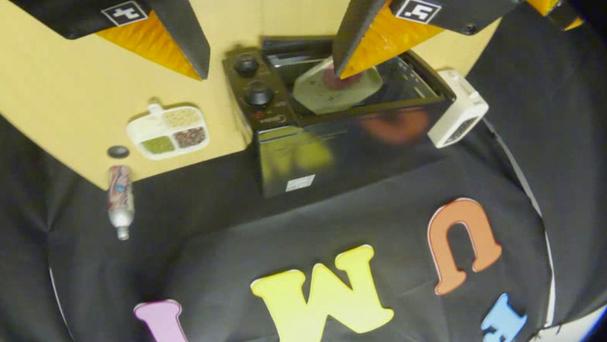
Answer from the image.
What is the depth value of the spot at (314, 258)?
Close to 24.6 inches.
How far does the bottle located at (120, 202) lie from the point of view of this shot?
Its depth is about 17.4 inches.
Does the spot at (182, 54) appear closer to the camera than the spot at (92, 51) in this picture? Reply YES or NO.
YES
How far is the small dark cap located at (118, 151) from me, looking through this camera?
Its depth is about 17.5 inches.
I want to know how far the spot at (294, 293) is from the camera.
About 23.0 inches.
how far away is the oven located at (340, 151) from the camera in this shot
15.7 inches.
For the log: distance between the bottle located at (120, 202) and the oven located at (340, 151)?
That's roughly 19.0 inches.
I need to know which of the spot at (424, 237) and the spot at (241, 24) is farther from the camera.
The spot at (424, 237) is deeper.
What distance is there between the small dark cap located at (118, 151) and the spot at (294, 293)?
Around 23.4 inches.
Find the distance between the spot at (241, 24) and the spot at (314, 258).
That's roughly 24.3 inches.
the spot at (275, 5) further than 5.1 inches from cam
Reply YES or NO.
YES
